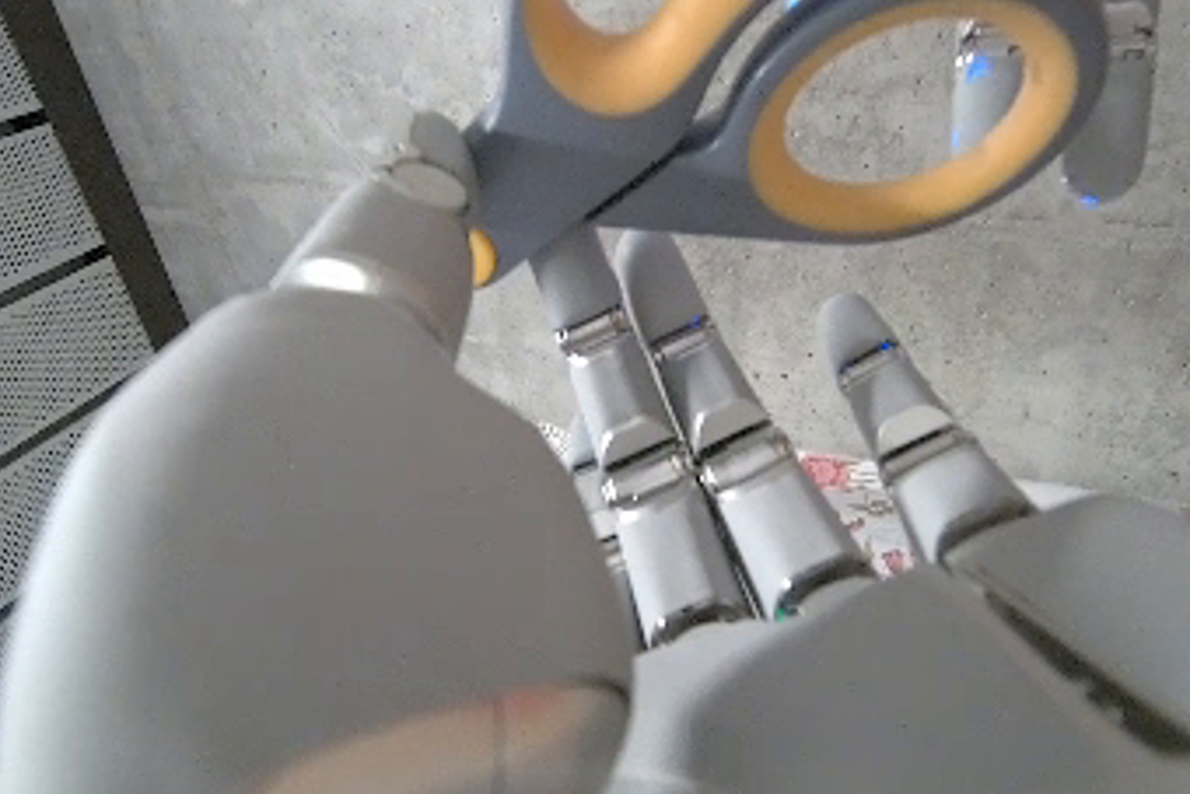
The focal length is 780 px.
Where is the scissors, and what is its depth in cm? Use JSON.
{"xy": [596, 145], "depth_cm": 12.5}
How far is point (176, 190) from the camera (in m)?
1.294
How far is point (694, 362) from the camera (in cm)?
14.3
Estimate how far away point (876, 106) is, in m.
0.748
